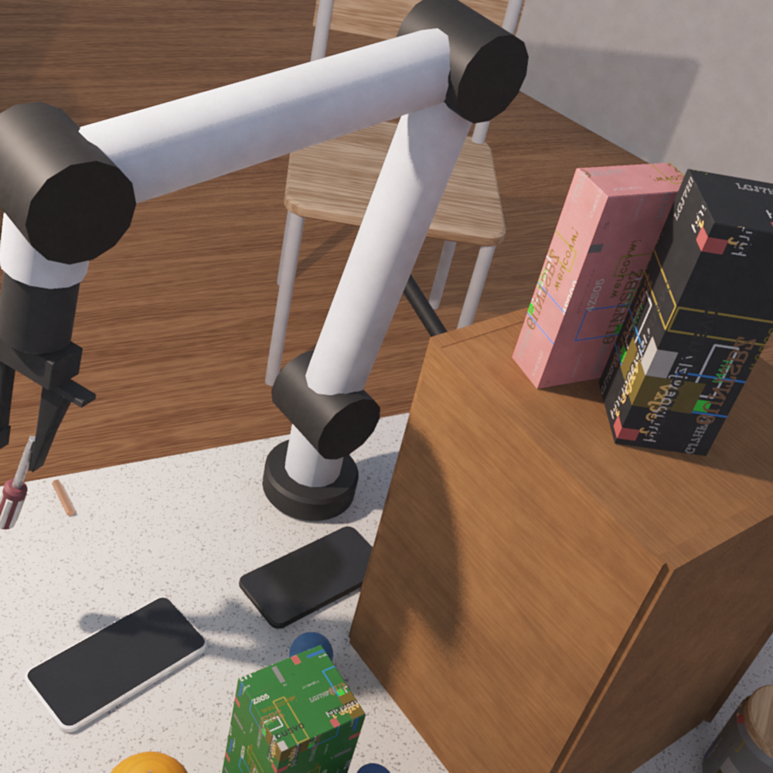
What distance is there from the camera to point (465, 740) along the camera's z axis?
0.94 metres

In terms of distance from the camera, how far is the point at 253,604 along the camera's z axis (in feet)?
3.53

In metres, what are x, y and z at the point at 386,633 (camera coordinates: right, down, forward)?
(0.000, 0.234, 1.000)

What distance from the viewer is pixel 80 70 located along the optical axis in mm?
3255

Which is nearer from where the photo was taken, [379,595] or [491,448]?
[491,448]

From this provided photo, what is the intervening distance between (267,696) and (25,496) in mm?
301

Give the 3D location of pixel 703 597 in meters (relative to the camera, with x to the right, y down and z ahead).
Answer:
(0.231, 0.154, 0.771)

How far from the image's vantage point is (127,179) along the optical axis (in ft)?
2.43

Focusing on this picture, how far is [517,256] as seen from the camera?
2910 mm

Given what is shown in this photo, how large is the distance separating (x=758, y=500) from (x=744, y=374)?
9.5cm

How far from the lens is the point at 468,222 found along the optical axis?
81.65 inches

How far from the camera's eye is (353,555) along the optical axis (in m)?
1.15

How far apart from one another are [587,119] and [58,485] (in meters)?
2.90

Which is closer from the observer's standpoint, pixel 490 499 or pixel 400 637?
pixel 490 499

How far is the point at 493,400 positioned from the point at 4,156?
387mm

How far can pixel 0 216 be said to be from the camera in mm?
2584

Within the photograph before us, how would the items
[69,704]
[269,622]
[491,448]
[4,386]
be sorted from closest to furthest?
1. [491,448]
2. [4,386]
3. [69,704]
4. [269,622]
